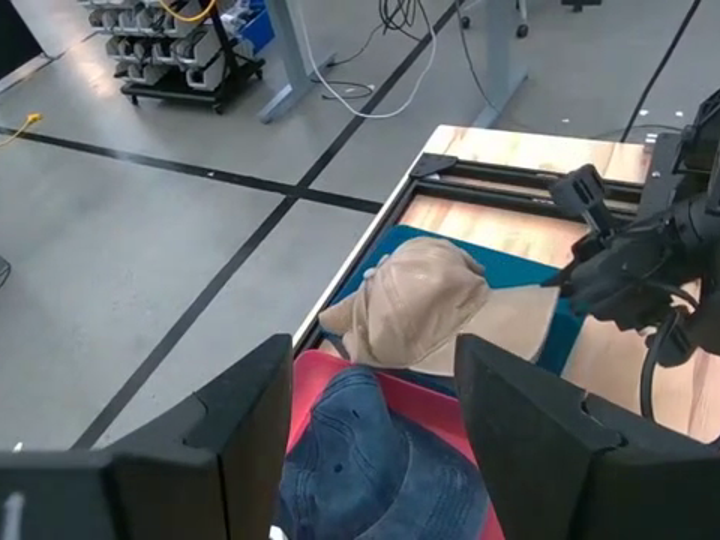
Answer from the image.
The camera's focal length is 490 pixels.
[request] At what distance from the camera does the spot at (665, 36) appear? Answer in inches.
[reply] roughly 105.5 inches
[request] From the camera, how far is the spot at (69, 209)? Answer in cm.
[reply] roughly 263.2 centimetres
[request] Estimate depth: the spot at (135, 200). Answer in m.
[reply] roughly 2.569 metres
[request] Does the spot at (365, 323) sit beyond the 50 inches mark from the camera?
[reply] nope
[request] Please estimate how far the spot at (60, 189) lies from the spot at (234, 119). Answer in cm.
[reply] roughly 113.3 centimetres
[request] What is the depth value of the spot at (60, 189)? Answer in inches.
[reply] roughly 110.7 inches
